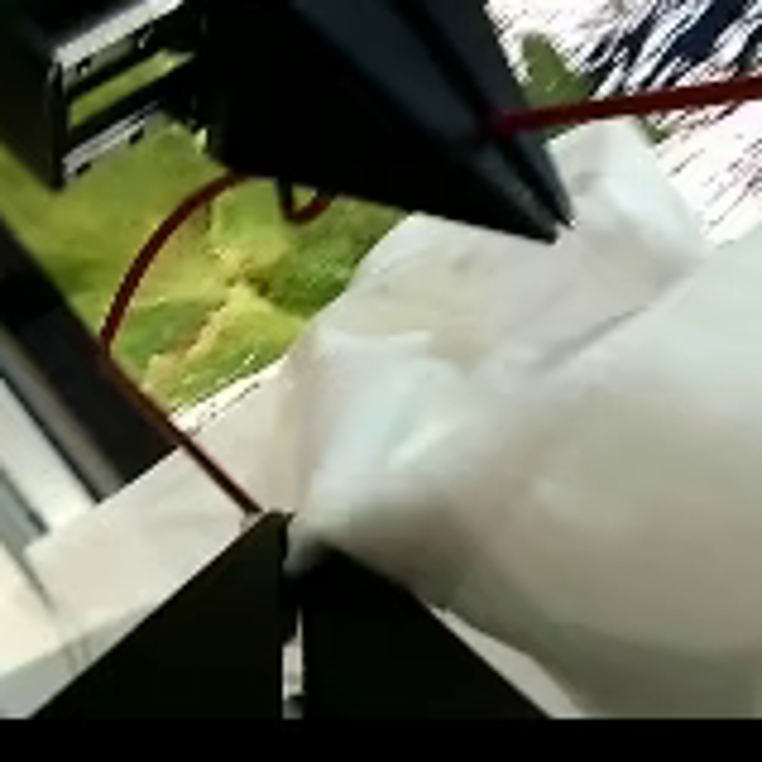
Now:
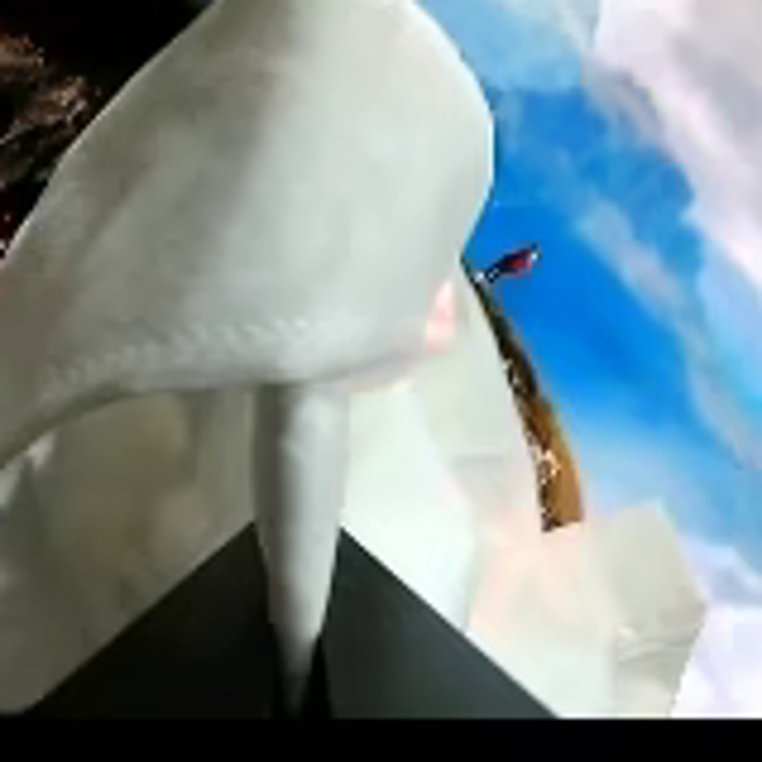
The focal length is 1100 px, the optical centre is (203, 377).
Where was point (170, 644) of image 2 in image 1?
on the gripper
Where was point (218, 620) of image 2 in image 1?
on the gripper
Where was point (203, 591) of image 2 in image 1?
on the gripper
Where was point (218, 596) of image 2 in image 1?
on the gripper
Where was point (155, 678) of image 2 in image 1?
on the gripper
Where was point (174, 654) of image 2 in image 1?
on the gripper
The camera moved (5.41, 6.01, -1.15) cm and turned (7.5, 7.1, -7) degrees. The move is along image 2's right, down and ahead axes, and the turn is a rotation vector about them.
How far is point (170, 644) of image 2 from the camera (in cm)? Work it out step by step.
Same point in image 1: it moves with the camera, so can't triangulate
Depth ≈ 11.8 cm
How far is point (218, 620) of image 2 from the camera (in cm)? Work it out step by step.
Same point in image 1: it moves with the camera, so can't triangulate
Depth ≈ 12.5 cm
